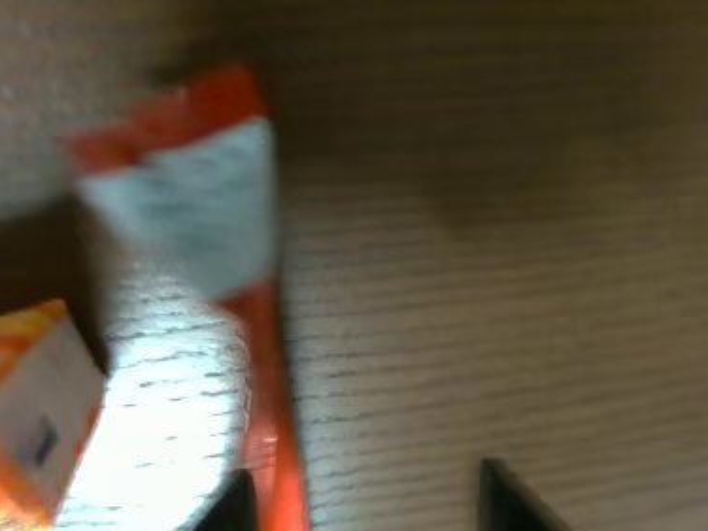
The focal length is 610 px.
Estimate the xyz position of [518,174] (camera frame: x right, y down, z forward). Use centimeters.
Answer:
(3.7, -2.0, 14.0)

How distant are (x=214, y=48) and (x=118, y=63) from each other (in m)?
0.018

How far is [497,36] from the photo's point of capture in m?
0.131

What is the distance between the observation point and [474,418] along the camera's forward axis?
0.507 feet

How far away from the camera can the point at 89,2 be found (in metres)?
0.114

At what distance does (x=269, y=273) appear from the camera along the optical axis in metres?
0.134

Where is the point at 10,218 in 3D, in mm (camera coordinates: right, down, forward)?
(-68, -9, 121)

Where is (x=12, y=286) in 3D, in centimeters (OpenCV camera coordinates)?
(-7.0, 0.4, 12.4)

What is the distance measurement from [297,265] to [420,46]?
53 millimetres

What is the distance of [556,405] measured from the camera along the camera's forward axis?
15.9cm

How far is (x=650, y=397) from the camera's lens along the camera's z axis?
0.539 feet

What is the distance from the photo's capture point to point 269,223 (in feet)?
0.430

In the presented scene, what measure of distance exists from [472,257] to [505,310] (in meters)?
0.016

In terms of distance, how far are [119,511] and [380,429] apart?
6.5 centimetres

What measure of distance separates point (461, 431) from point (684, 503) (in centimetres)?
7.9

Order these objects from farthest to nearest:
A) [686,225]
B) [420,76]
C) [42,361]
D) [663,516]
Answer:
1. [663,516]
2. [686,225]
3. [420,76]
4. [42,361]

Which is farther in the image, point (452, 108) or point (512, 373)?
point (512, 373)

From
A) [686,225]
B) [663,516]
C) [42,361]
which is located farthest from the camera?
[663,516]

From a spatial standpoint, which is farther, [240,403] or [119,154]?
[240,403]

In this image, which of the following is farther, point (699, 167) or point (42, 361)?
point (699, 167)

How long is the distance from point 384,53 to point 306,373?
7.2 centimetres

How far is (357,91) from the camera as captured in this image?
12.8cm

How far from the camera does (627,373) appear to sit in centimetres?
16.1
